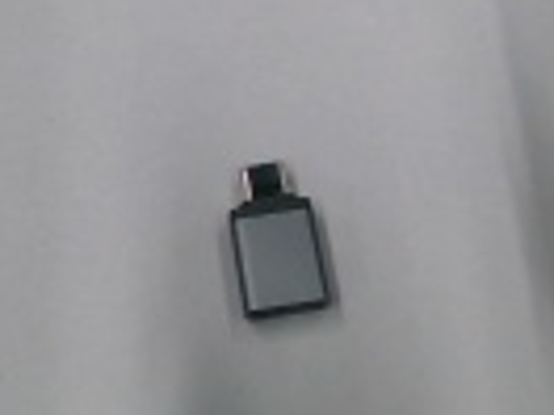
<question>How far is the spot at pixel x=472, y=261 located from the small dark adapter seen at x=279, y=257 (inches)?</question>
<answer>1.3 in</answer>
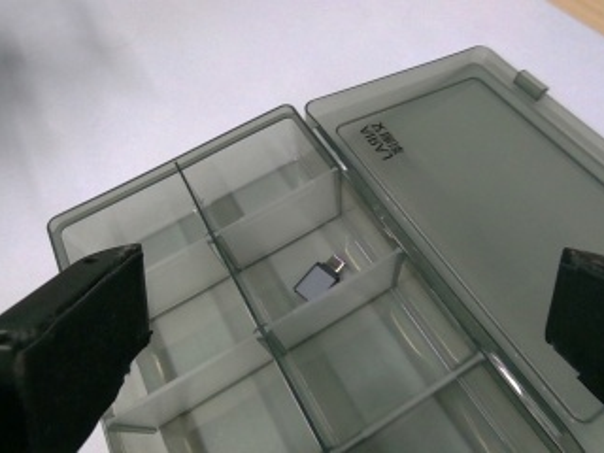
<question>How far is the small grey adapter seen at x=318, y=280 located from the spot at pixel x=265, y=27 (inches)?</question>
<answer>8.2 in</answer>
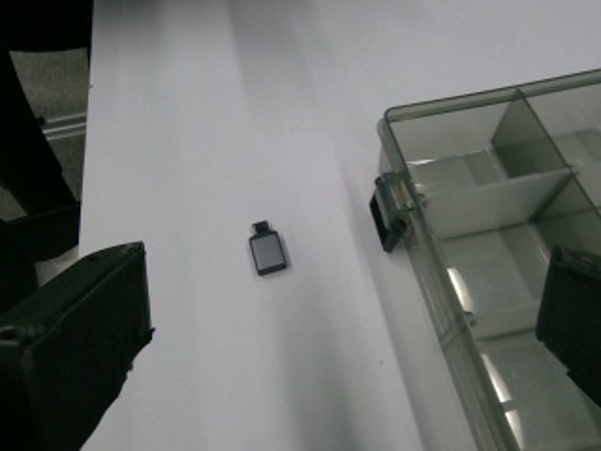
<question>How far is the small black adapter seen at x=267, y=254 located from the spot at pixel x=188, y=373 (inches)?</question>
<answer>2.4 in</answer>
